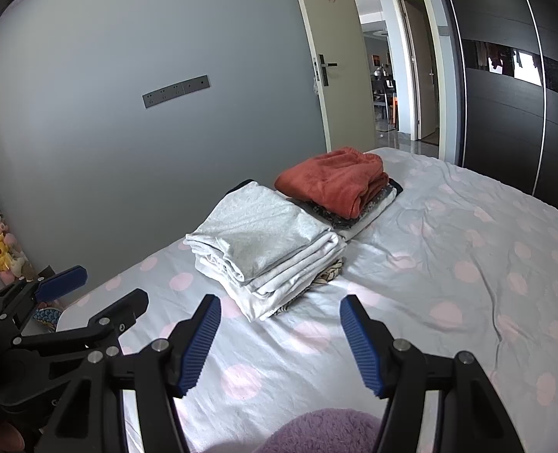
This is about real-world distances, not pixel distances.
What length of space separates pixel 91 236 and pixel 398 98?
3.605 m

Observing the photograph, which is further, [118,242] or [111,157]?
[118,242]

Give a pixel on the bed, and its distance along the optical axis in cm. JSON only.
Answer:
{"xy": [477, 284], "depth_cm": 37.6}

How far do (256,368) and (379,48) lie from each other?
517.2 cm

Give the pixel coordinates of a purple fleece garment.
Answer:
(322,442)

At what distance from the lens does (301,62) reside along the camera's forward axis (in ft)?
4.826

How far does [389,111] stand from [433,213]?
353.0cm

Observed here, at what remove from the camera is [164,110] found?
116.7 cm

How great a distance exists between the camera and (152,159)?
1244 millimetres

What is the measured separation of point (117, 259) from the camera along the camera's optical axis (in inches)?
52.27

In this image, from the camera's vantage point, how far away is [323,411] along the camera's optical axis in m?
0.220

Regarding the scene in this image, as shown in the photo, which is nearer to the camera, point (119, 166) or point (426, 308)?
point (426, 308)

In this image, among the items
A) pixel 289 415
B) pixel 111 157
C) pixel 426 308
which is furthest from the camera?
pixel 111 157

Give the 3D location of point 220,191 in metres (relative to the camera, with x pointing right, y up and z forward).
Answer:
(-0.399, 0.238, 1.583)

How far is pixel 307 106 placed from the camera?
1.648 metres

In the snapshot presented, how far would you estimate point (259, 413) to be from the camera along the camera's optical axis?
0.929 feet

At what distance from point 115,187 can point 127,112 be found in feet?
1.484

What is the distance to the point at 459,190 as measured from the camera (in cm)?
68.8

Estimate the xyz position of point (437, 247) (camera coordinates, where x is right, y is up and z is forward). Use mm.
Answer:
(395, -49, 497)
